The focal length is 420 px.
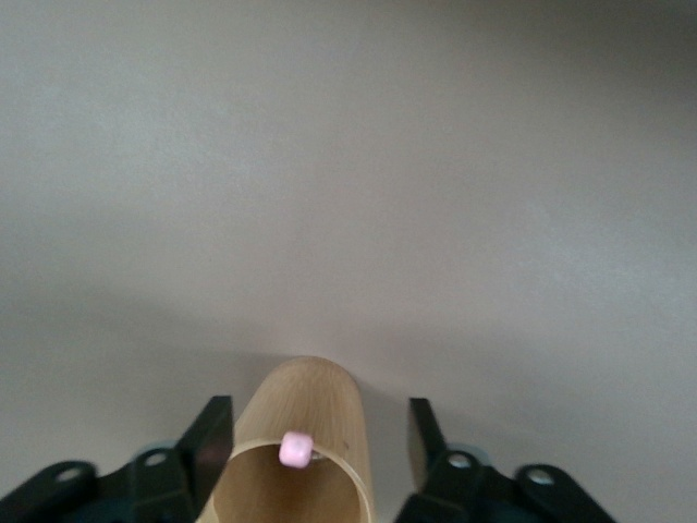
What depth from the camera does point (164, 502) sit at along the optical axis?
87mm

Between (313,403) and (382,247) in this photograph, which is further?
(382,247)

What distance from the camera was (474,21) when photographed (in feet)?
0.969

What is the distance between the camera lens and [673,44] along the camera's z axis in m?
0.299

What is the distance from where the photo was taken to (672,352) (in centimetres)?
31.5

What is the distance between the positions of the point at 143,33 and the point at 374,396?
1.008 ft

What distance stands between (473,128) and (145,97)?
9.19 inches

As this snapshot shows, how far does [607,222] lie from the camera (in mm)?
307

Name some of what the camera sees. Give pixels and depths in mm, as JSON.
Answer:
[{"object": "chopstick", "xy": [296, 448], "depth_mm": 179}]

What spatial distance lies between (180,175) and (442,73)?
200 millimetres

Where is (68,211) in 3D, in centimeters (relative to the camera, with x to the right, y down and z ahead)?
(-20.3, -3.7, 30.0)

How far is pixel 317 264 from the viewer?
0.306 m

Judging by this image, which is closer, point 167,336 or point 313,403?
point 313,403

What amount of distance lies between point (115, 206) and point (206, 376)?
139 millimetres

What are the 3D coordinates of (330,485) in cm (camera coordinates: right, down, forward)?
(-1.3, 14.4, 27.1)

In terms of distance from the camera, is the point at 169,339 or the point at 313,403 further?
the point at 169,339

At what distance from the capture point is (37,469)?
313mm

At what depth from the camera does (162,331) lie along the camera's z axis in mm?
307
